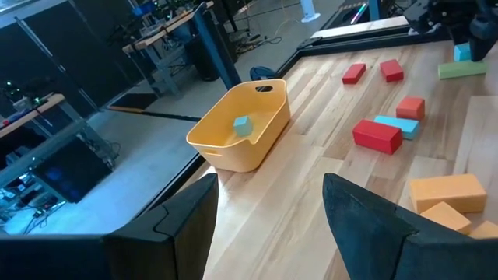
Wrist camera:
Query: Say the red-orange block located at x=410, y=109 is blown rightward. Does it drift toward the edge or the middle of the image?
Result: The edge
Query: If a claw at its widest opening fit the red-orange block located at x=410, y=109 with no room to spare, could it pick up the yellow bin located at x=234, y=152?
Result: No
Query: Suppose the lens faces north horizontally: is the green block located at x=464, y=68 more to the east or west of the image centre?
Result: East
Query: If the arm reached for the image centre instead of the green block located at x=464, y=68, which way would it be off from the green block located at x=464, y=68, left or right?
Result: Left
